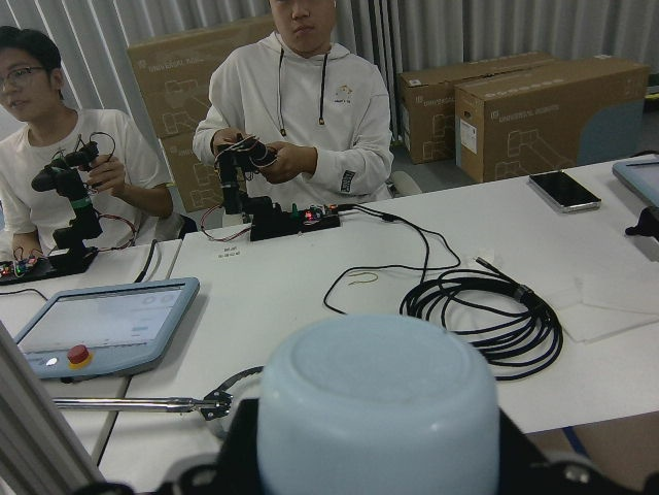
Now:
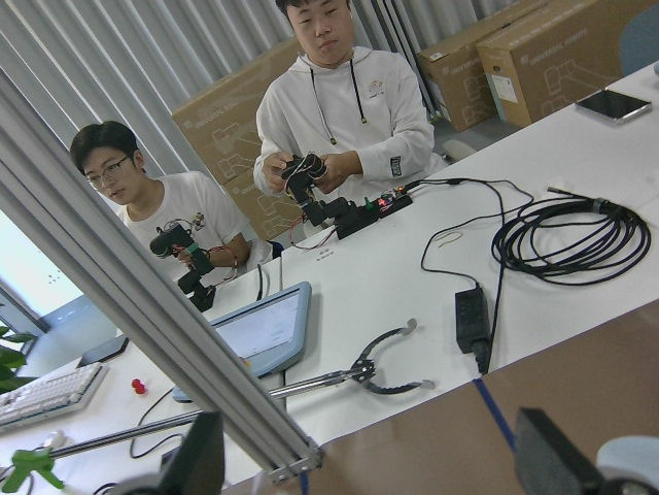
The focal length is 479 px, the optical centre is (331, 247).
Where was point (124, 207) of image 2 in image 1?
[25, 127]
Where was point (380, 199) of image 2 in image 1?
[308, 211]
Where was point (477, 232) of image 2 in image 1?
[392, 281]
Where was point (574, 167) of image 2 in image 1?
[508, 243]
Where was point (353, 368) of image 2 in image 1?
[206, 399]
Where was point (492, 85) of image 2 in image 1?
[458, 129]
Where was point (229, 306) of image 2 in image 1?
[102, 278]
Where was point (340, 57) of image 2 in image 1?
[313, 47]
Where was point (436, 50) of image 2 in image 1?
[416, 76]
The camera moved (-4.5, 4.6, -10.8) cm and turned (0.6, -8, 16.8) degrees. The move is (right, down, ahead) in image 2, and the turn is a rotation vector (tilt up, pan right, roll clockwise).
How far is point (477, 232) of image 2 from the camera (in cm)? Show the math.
In image 1: (392, 281)
Lens distortion: small
Corrected for the turn = (392, 281) rotated by (-0.6, 8, -16.8) degrees = (469, 257)
Shift in y = 257 - 232 = 25 px
Pixels from centre = 257 - 247 = 10 px
Depth = (focal length * move down - pixels from centre * move ahead) / shift = (479 * 4.6 - 10 * (-10.8)) / 25 = (2203.4 - (-108)) / 25 = 2311.4 / 25 = 92.5 cm
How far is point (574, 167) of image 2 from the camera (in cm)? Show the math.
In image 1: (508, 243)
Lens distortion: small
Corrected for the turn = (508, 243) rotated by (-0.6, 8, -16.8) degrees = (579, 183)
Shift in y = 183 - 167 = 16 px
Pixels from centre = 183 - 247 = -64 px
Depth = (focal length * move down - pixels from centre * move ahead) / shift = (479 * 4.6 - (-64) * (-10.8)) / 16 = (2203.4 - 691.2) / 16 = 1512.2 / 16 = 94.5 cm
